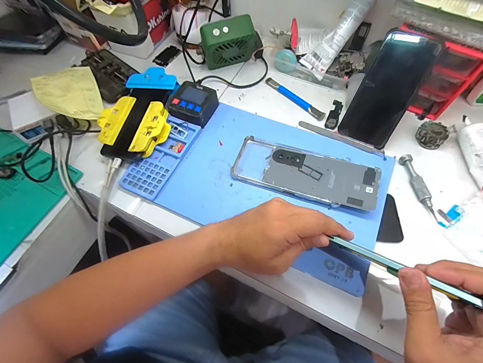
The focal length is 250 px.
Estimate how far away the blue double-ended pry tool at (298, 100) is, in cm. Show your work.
Edge pixels: (265, 80), (323, 118)
True size across the view ≈ 13.2 cm
Size in the image = √((323 - 265)² + (118 - 80)²) = 69 px
Distance from the camera = focal length · true size / size in the image = 250 · 13.2 / 69 = 47.8 cm
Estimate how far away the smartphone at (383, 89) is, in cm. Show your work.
Edge pixels: (420, 34), (360, 142)
True size across the view ≈ 18.9 cm
Size in the image = √((420 - 360)² + (142 - 34)²) = 124 px
Distance from the camera = focal length · true size / size in the image = 250 · 18.9 / 124 = 38.1 cm
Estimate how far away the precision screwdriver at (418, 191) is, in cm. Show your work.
Edge pixels: (403, 155), (438, 223)
True size across the view ≈ 11.3 cm
Size in the image = √((438 - 403)² + (223 - 155)²) = 76 px
Distance from the camera = focal length · true size / size in the image = 250 · 11.3 / 76 = 37.2 cm
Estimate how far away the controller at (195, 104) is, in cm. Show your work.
Edge pixels: (170, 95), (214, 111)
True size across the view ≈ 8.5 cm
Size in the image = √((214 - 170)² + (111 - 95)²) = 47 px
Distance from the camera = focal length · true size / size in the image = 250 · 8.5 / 47 = 45.2 cm
